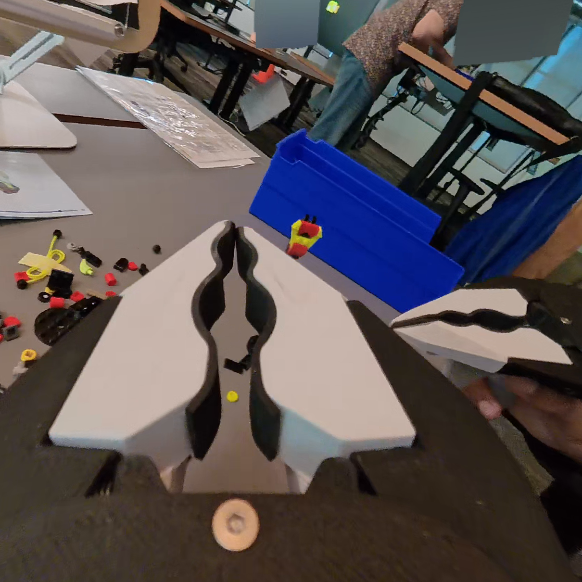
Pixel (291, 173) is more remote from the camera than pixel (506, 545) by 16.9 inches.
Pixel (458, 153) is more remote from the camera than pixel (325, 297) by 96.4 inches.
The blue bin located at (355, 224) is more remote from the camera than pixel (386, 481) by 17.4 inches.
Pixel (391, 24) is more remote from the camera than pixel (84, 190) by 60.1 inches.
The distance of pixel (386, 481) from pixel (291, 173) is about 18.2 inches.
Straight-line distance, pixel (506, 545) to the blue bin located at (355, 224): 18.4 inches.
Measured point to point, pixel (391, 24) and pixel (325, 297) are 89.9 inches apart.
